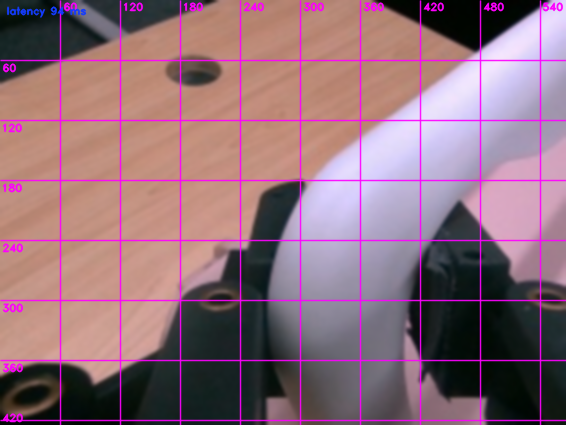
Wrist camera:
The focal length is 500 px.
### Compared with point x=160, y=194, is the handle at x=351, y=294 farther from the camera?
no

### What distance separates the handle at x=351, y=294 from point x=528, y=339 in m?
0.029 m

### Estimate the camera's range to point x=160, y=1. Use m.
1.841 m

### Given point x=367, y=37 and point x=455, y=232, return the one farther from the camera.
point x=367, y=37

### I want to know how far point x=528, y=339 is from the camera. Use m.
0.065 m

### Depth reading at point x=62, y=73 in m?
0.449 m

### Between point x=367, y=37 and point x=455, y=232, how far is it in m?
0.481 m

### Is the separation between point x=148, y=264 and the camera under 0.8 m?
yes

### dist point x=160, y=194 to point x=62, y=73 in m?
0.173 m

